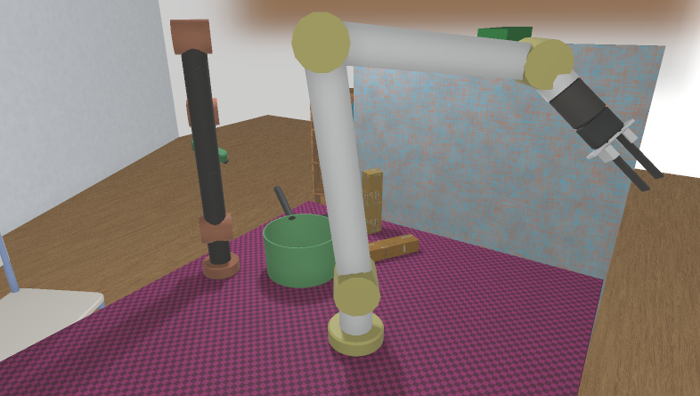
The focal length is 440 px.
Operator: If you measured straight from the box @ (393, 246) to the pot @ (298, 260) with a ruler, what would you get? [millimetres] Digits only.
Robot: 294
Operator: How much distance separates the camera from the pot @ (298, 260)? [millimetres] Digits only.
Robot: 1068
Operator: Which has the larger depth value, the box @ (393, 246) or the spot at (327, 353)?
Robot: box @ (393, 246)
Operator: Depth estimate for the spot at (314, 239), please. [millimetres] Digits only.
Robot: 1261
